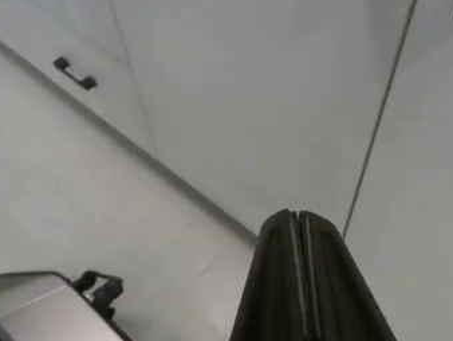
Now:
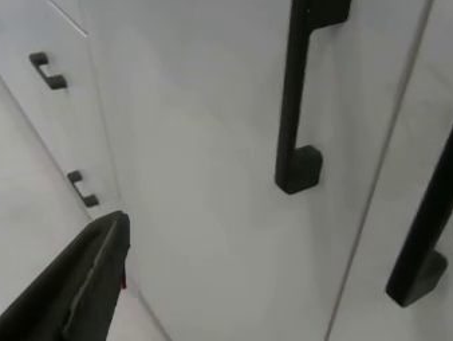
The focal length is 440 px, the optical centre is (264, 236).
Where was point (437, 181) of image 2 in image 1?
out of view
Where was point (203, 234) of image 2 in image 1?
[248, 51]
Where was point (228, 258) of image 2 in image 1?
[280, 63]
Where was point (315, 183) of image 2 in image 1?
out of view
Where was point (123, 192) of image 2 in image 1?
[136, 52]
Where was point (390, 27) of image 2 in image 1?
out of view
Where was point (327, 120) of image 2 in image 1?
out of view
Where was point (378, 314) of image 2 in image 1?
[438, 41]
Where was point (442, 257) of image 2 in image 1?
out of view
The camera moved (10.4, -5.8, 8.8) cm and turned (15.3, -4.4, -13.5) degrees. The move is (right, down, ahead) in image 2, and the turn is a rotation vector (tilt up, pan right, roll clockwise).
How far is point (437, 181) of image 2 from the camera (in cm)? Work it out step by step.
Match in image 1: out of view, so can't triangulate
Depth by eye ≈ 14.0 cm
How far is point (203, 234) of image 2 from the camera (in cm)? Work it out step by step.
Match in image 1: (248, 51)
Lens distortion: small
With the camera's turn undone = (248, 51) rotated by (-15.3, 4.4, 13.5) degrees = (309, 182)
Shift in x = 309 - 203 = 106 px
Pixels from centre = 309 - 264 = 45 px
Depth = (focal length * move right - pixels from centre * move ahead) / shift = (440 * 10.4 - 45 * 8.8) / 106 = (4576 - 396) / 106 = 4180 / 106 = 39.4 cm
